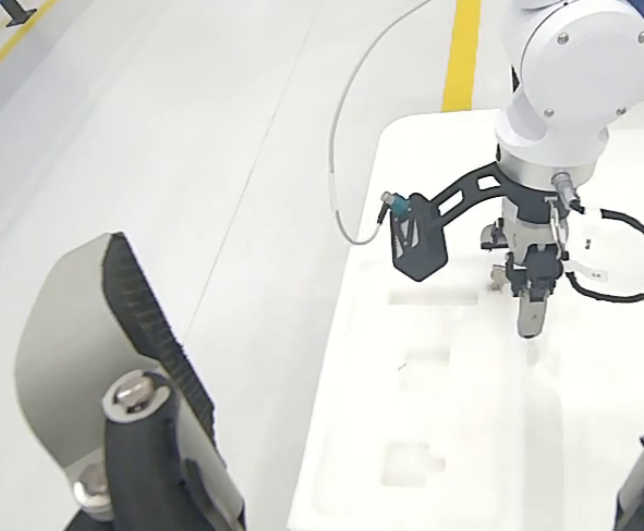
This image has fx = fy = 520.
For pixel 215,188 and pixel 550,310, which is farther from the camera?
pixel 215,188

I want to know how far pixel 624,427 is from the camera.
Around 43.6 cm.

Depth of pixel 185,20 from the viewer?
It's about 255.6 cm away.

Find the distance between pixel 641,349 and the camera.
Looks like 46.8 cm.

